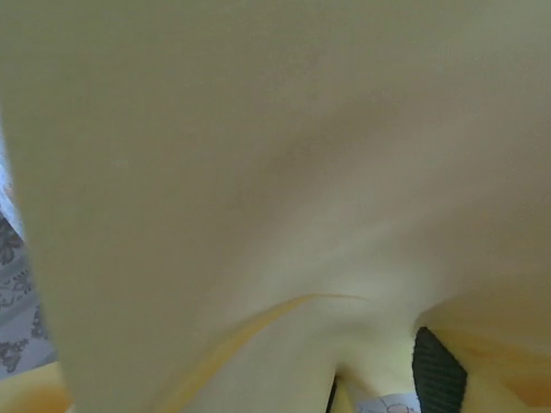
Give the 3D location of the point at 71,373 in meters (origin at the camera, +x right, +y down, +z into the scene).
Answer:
(-0.034, 0.028, 0.073)

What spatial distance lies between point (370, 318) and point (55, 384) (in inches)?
2.98

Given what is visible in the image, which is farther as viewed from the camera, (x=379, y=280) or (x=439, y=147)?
(x=379, y=280)

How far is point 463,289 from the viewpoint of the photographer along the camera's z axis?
93mm

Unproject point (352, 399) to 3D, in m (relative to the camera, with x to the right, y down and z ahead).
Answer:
(0.024, 0.061, 0.137)

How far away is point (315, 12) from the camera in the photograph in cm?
7.6

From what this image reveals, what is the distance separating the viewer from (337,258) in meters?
0.110

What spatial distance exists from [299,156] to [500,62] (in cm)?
4.7

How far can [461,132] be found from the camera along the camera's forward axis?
76 mm

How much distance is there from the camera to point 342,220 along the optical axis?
0.104m

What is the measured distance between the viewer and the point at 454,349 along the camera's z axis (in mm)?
78

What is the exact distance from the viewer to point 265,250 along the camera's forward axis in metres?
0.109

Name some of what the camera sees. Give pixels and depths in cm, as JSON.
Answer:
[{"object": "paper", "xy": [298, 142], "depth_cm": 9.7}]

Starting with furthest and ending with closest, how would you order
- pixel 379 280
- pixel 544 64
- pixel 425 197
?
1. pixel 379 280
2. pixel 425 197
3. pixel 544 64

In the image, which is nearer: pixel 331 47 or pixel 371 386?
pixel 331 47

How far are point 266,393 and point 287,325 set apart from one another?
17 millimetres

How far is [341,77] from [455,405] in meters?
0.064

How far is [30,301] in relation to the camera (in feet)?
2.099
